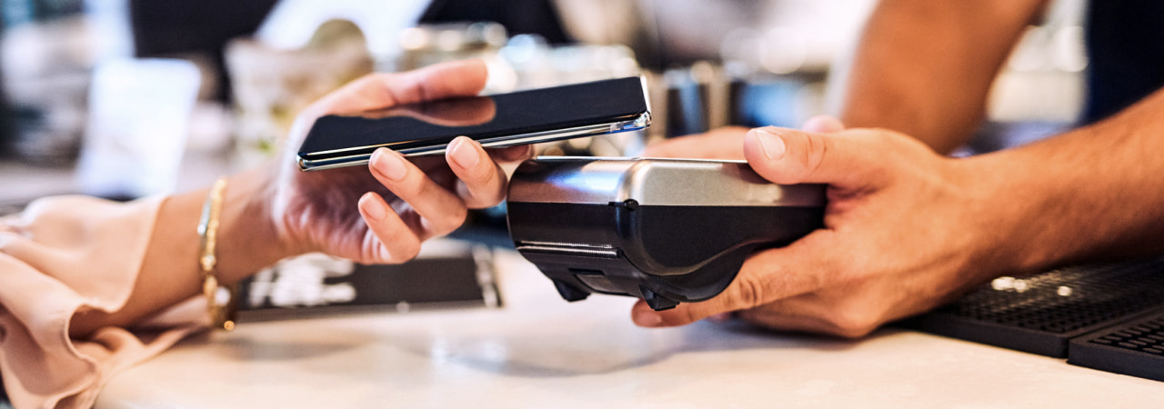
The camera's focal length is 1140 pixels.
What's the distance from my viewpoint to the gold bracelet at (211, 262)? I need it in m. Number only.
0.518
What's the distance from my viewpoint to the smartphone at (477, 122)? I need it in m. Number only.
0.437
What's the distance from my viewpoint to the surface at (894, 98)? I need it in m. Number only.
0.741
